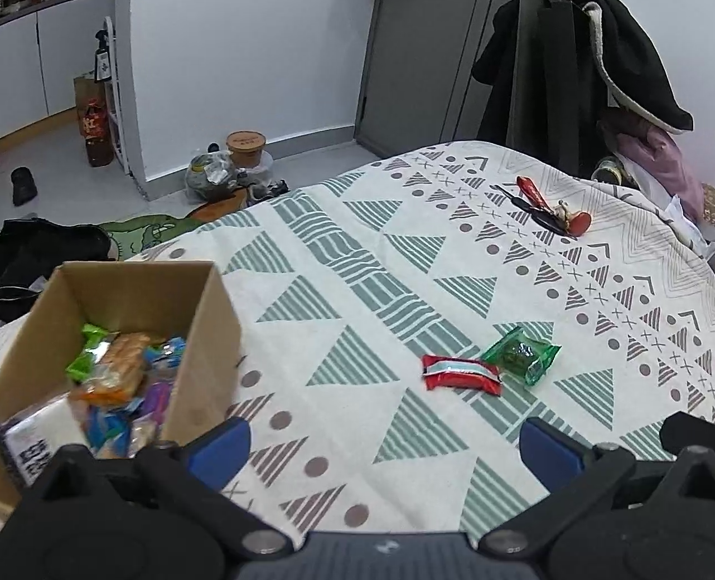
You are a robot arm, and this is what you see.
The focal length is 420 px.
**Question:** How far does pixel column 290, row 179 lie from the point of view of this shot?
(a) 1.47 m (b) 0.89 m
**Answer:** (a)

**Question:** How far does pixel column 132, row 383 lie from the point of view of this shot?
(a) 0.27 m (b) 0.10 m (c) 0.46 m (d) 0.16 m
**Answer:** (a)

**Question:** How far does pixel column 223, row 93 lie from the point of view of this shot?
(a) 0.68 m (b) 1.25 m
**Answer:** (b)

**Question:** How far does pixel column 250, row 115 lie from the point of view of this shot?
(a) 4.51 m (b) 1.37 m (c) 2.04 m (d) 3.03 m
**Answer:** (b)

